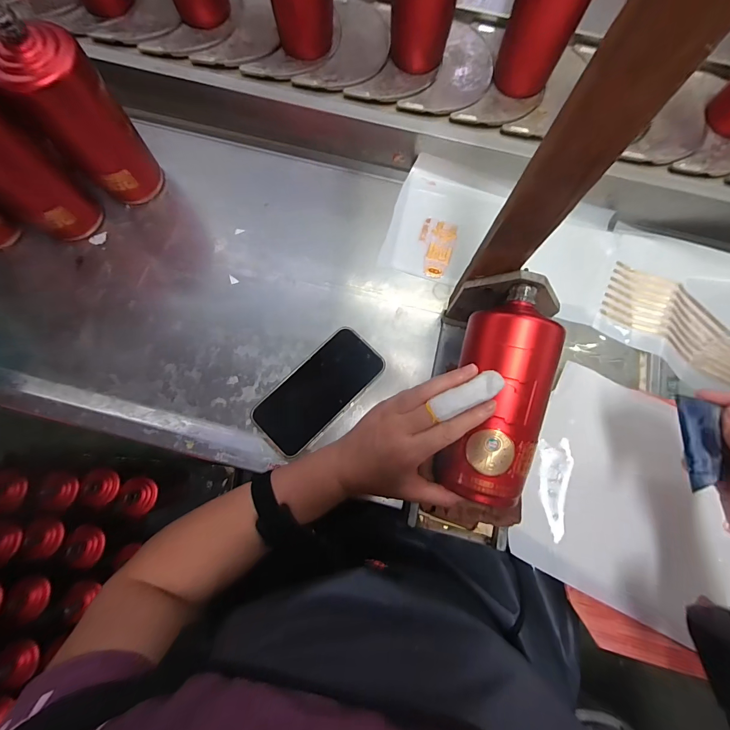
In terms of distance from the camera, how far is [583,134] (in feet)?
0.66

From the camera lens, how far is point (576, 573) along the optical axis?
38.0 centimetres

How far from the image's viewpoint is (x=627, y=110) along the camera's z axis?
183mm

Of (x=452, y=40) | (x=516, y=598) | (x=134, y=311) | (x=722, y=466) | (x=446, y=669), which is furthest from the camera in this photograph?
(x=452, y=40)

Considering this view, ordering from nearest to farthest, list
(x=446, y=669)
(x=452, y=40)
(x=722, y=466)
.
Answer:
(x=446, y=669)
(x=722, y=466)
(x=452, y=40)

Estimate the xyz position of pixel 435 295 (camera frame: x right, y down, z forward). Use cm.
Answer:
(9.0, -9.0, 45.7)

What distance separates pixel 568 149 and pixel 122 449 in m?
1.11

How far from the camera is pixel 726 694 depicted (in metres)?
0.28

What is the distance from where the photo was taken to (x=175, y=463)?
2.939 feet

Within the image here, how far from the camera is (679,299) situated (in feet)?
1.51

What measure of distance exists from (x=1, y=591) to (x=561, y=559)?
100.6 cm

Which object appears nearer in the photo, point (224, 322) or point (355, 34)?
point (224, 322)

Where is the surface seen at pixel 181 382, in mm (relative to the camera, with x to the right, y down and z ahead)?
(-218, 21, 425)

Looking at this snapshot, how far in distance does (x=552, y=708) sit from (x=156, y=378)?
477 mm

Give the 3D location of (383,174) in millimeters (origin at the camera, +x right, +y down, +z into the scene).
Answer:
(27, -278, 519)

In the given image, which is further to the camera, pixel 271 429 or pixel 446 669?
pixel 271 429

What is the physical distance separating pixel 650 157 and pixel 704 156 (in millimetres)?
81

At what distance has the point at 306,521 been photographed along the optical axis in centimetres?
34.8

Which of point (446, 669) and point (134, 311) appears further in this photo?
point (134, 311)

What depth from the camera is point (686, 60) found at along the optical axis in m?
0.16

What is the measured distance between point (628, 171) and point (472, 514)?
0.49 meters

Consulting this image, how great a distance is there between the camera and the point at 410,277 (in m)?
0.47

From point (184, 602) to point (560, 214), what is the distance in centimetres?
44.9
